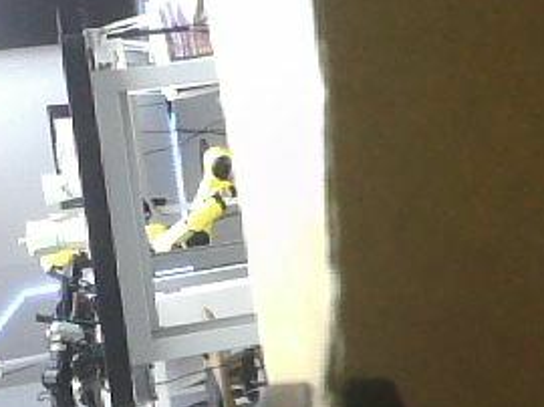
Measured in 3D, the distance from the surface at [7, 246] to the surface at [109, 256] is 321.6 cm.
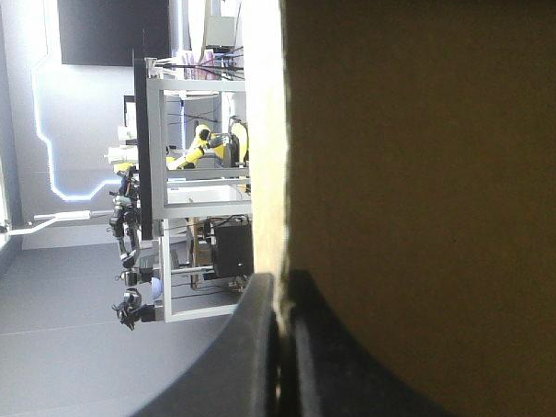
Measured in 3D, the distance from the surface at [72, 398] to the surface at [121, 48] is 322.7 cm.
